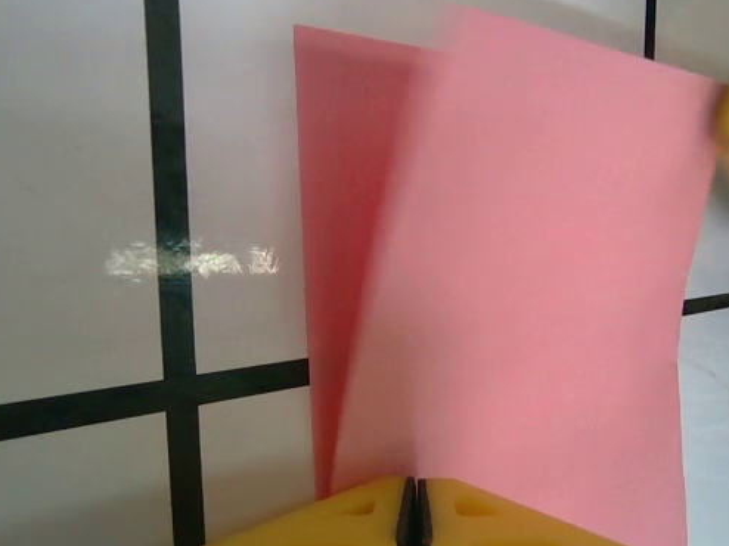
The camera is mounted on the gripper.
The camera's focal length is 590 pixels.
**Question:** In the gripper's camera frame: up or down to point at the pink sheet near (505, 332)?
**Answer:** up

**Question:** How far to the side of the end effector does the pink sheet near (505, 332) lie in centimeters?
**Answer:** right: 1.6 cm

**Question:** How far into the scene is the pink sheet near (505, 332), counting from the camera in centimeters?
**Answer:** about 10.2 cm

